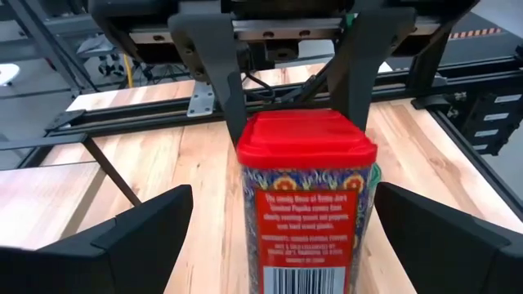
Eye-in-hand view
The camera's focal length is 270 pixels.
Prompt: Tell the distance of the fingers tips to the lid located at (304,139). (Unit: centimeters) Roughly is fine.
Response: 4 cm.

